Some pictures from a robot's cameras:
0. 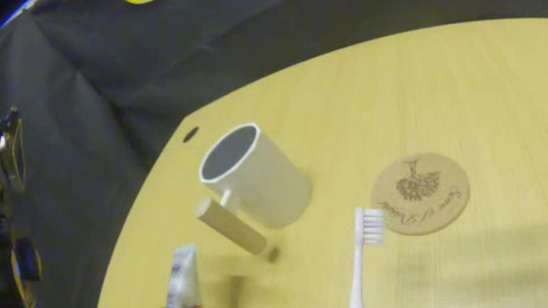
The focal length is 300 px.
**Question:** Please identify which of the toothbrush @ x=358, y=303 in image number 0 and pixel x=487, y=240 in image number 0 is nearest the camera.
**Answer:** toothbrush @ x=358, y=303 in image number 0

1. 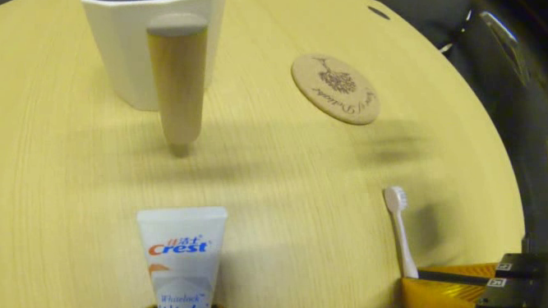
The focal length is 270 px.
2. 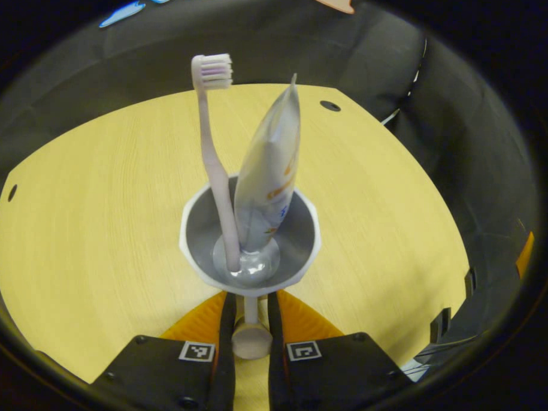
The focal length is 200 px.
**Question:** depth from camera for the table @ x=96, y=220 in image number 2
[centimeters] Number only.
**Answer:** 18.5

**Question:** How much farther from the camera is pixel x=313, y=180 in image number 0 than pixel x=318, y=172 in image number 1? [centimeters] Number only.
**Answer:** 16.0

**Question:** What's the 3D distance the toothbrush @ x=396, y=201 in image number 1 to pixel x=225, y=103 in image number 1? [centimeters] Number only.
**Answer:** 15.5

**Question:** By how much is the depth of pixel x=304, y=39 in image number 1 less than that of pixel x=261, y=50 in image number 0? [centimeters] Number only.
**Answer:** 43.3

